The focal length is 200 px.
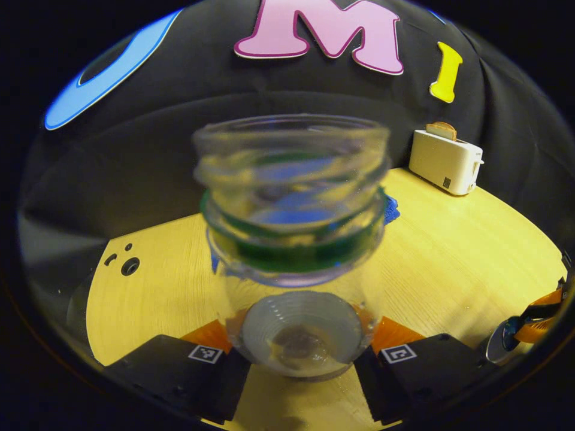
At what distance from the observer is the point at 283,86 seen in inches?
10.24

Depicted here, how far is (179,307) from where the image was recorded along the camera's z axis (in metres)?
0.219

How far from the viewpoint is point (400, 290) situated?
0.217 m

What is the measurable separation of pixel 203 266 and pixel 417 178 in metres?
0.627

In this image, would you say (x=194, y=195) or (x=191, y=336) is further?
(x=194, y=195)

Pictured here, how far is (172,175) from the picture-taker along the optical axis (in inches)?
12.25

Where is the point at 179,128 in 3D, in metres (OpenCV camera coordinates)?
(-0.183, -0.166, 0.254)

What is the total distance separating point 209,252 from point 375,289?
0.276 metres

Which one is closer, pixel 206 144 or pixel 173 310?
pixel 173 310

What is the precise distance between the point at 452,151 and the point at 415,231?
0.295 meters

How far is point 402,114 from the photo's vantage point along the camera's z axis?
370 millimetres

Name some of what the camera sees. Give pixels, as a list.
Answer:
- water bottle [291,240]

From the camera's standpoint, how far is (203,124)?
0.877 ft

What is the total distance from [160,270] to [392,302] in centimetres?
37.9

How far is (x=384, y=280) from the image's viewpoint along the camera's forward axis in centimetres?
23.6

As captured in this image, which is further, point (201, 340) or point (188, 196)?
point (188, 196)

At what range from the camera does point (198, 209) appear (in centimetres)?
39.6

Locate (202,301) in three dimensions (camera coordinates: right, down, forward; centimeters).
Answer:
(-12.4, 13.9, 22.9)
